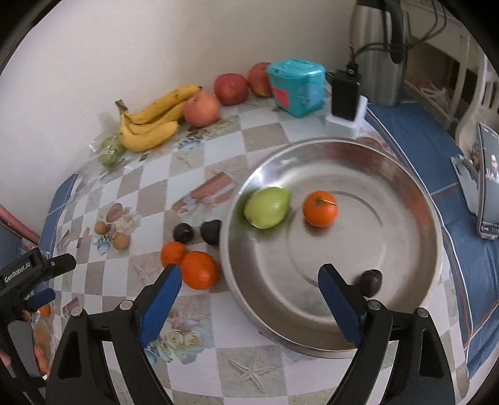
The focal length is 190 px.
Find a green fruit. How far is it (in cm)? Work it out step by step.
Position in the image: (267, 206)
Endpoints: (255, 226), (279, 187)
Size in the image = √((279 − 255)² + (226 − 187)²) = 46 px
Actual size ≈ 4.7 cm
Depth = focal length × actual size / size in the image = 190 × 4.7 / 46 = 19.4 cm
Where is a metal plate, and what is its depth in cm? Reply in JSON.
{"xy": [385, 226], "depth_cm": 17.6}
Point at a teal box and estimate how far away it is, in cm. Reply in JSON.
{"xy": [297, 80], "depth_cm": 23.0}
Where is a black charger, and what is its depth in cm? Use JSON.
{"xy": [345, 82], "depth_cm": 17.6}
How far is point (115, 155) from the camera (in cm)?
37.9
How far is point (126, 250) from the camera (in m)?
0.25
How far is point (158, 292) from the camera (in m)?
0.08
